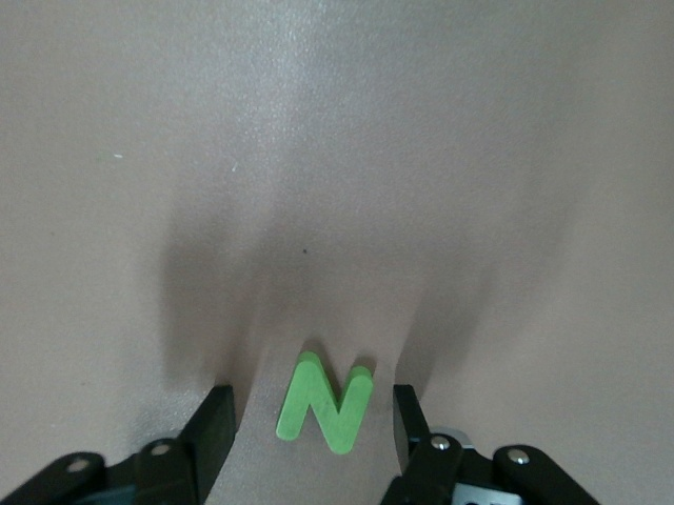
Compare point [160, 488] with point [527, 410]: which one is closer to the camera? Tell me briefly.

Looking at point [160, 488] and point [527, 410], what sits nearer the lens is point [160, 488].

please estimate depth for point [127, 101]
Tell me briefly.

The range from the camera to point [127, 101] is 5.4 inches.

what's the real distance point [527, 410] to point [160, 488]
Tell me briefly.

Going straight from point [527, 410] to point [160, 488] covers 5.4 inches.

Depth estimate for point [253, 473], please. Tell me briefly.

In camera coordinates, point [253, 473] has a depth of 6.2 inches.

